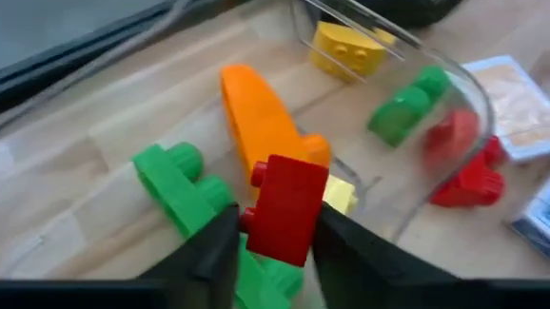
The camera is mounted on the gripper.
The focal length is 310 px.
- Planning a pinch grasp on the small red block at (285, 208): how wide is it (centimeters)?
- Just about 2 cm.
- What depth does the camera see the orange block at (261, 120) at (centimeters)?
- Looks like 21 cm.
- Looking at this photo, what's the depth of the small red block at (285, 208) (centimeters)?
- Roughly 9 cm.
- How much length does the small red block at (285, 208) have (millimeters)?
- I'd say 30 mm.
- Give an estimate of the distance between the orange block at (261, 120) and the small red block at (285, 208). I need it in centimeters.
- It's about 13 cm.
